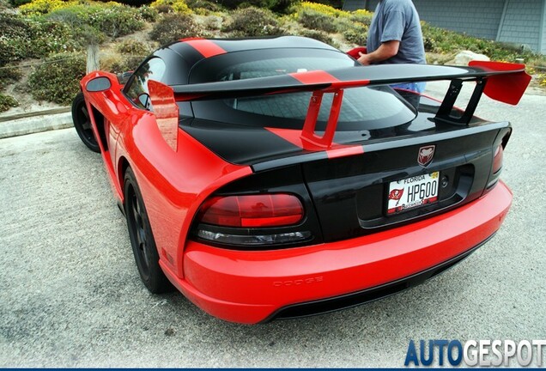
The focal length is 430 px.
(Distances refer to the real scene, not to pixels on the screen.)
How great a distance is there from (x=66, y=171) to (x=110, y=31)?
6.84 meters

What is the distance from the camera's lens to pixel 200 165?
177cm

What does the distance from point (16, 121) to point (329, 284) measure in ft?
17.3

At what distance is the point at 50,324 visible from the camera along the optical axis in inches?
85.6

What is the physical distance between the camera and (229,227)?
1.68 meters

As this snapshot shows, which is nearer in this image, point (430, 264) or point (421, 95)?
point (430, 264)

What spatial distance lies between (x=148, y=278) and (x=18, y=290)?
0.77 m

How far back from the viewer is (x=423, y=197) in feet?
6.42

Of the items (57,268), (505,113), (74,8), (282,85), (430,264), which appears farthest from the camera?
(74,8)

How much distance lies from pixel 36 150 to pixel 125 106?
2350mm

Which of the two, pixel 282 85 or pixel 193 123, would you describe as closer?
pixel 282 85

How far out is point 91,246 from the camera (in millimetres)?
2881

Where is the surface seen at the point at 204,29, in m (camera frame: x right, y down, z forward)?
(-1.75, -3.99, 11.02)

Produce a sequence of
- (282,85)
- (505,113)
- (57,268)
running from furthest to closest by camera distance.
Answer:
(505,113) → (57,268) → (282,85)

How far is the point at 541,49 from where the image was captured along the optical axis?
49.5ft

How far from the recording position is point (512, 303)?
2.34 m

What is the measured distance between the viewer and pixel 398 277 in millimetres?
1838

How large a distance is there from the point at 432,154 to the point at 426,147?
0.06 m

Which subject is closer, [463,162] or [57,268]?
[463,162]

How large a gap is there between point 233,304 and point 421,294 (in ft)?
4.04

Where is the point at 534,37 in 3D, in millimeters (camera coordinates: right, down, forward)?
(9446, -5351, 15555)

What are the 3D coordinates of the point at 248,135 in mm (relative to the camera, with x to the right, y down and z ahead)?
(-109, -224, 1918)

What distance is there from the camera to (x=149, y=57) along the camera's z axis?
3.11m
